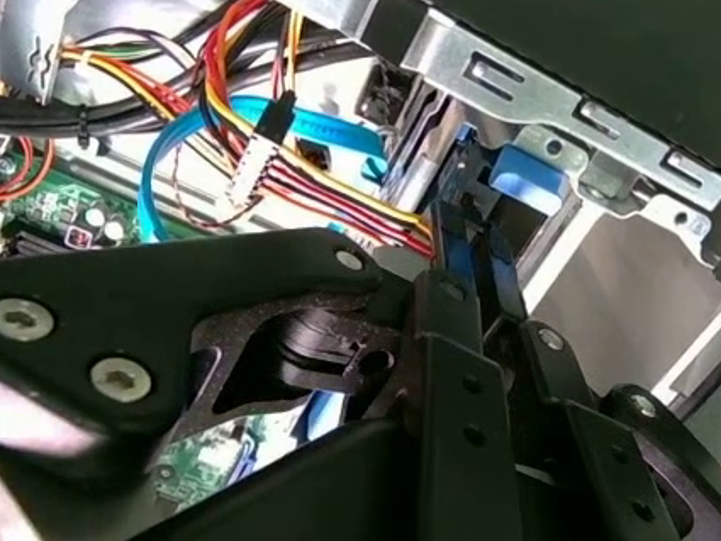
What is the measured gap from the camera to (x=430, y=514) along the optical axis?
0.223ft

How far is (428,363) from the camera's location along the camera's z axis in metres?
0.092

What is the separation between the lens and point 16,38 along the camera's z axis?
0.793ft

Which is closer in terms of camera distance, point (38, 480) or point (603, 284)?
point (38, 480)

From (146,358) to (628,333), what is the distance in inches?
7.45

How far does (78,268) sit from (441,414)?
0.157ft

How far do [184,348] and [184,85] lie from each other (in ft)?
0.621

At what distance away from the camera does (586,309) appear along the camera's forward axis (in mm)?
266

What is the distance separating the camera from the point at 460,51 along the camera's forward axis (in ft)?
0.419

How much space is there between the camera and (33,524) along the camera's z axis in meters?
0.068

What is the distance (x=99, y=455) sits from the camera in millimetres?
69

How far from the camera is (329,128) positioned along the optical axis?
0.195 m

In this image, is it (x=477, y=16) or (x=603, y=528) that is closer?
(x=603, y=528)

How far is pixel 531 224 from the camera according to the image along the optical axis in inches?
6.35

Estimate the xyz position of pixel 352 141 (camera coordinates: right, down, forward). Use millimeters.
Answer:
(-2, -38, 199)

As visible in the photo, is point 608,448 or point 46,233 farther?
point 46,233

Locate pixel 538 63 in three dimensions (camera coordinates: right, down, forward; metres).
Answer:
(0.033, -0.039, 0.124)

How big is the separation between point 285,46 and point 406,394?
0.152 m

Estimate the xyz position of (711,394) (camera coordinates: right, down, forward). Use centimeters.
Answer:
(8.6, 3.0, 15.7)

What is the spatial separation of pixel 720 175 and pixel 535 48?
0.050 metres

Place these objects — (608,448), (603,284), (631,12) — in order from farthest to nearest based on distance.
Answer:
(603,284) → (631,12) → (608,448)

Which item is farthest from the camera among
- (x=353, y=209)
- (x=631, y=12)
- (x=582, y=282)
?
(x=582, y=282)

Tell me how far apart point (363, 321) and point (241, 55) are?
146mm
